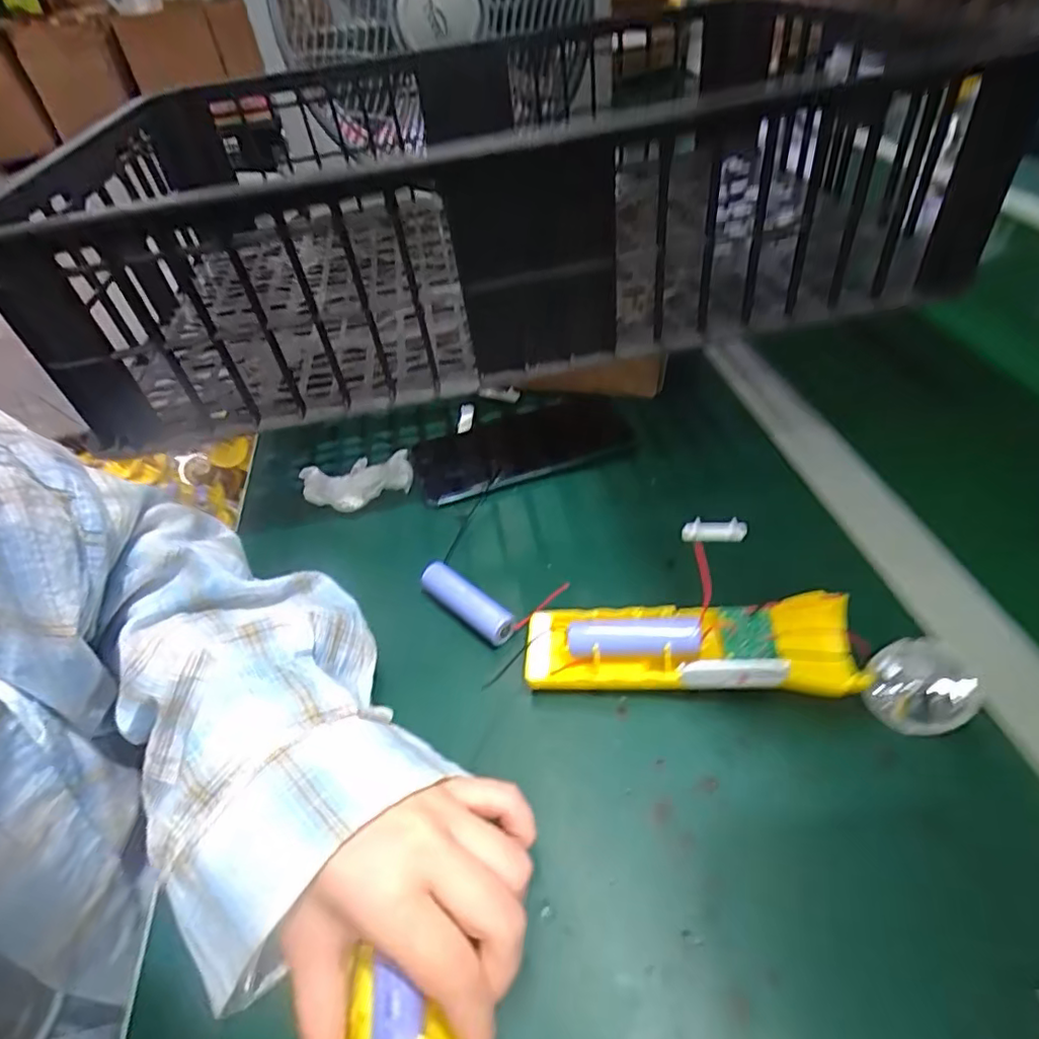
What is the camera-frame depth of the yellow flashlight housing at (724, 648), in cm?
31.7
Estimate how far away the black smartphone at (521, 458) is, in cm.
46.6
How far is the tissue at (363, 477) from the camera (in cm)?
44.3
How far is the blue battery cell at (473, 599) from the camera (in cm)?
36.2
